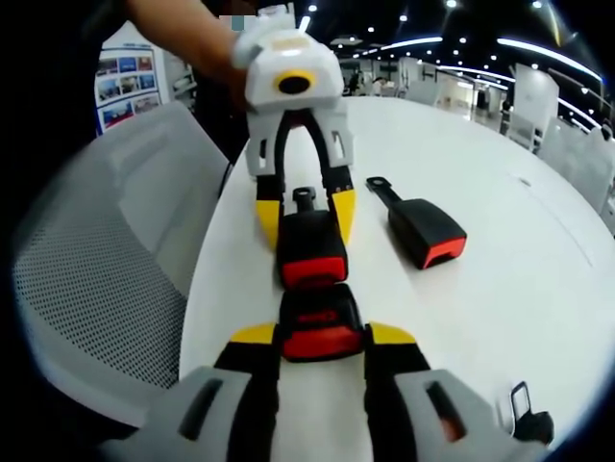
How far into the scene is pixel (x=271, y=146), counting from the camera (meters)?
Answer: 0.161 meters, roughly.
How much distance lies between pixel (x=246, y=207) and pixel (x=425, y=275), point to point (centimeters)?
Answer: Close to 21.8 centimeters.
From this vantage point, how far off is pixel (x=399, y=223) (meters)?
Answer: About 0.172 meters from the camera.
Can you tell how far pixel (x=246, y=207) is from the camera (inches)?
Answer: 9.8 inches, roughly.
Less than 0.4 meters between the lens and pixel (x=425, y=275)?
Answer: yes
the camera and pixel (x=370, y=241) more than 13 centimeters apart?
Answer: yes
